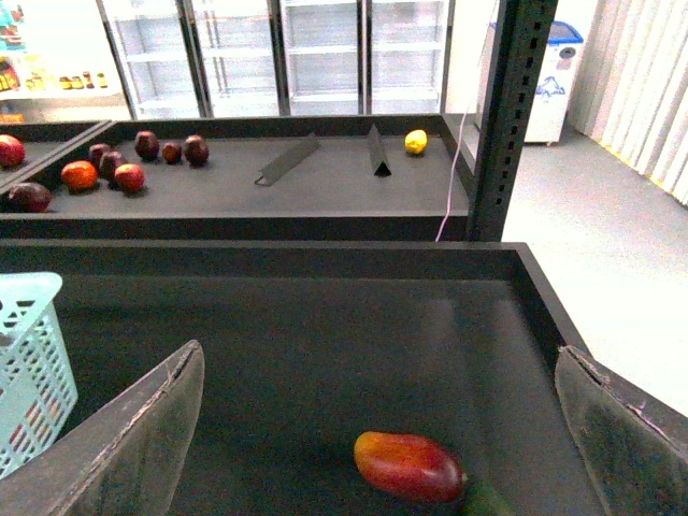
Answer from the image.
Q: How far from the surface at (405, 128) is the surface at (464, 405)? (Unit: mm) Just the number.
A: 1161
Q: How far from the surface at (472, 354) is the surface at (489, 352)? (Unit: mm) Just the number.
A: 27
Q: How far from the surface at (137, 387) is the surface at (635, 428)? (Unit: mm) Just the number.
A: 91
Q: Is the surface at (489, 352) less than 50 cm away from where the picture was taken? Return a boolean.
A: False
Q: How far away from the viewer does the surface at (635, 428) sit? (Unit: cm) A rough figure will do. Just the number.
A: 7
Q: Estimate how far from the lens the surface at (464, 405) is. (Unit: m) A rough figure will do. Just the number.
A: 0.56
